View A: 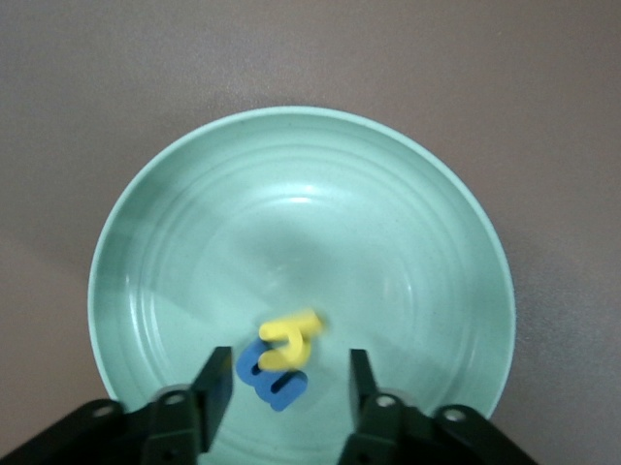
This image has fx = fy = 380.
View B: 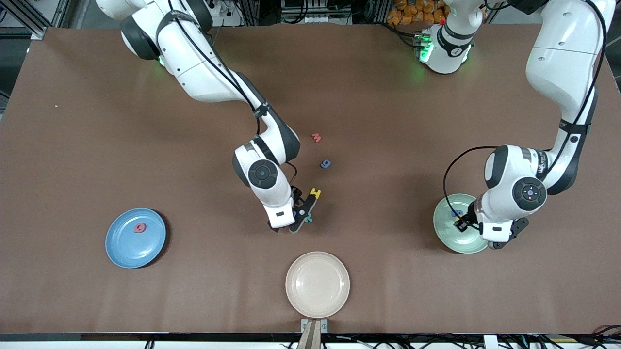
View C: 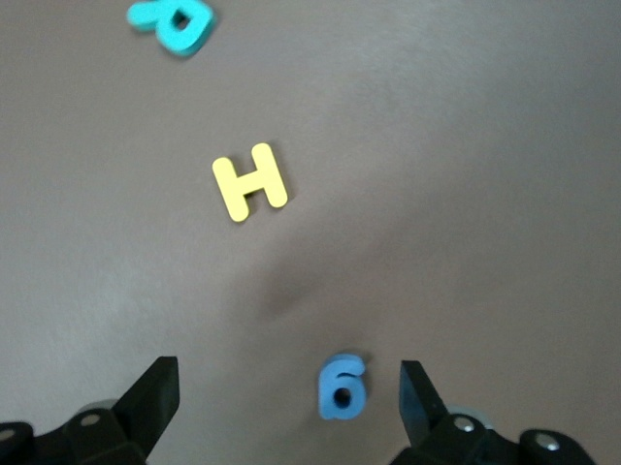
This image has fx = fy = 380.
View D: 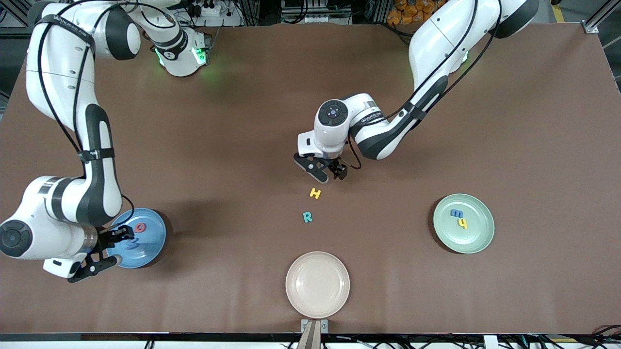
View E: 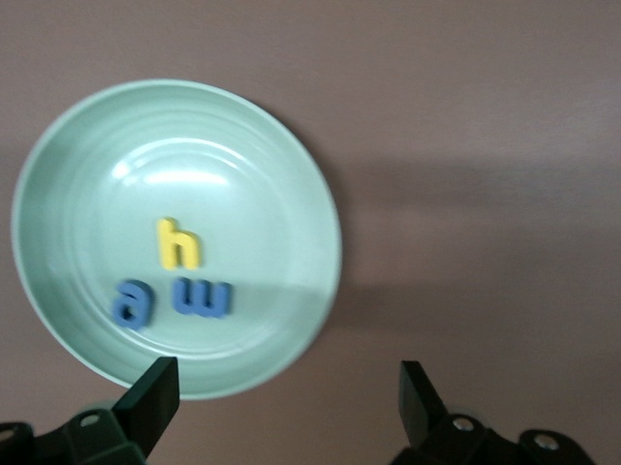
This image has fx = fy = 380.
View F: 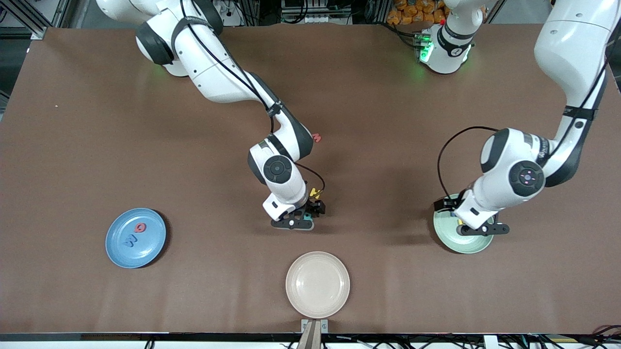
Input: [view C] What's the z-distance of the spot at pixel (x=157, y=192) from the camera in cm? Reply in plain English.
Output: About 19.0cm from the camera.
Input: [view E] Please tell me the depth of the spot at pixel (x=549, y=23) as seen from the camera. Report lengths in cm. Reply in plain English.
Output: 22.4cm, roughly.
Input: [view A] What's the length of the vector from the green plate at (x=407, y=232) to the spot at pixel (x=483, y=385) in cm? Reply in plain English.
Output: It's about 7.9cm.
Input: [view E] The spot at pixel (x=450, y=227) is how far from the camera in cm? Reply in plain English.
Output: It's 24.9cm away.
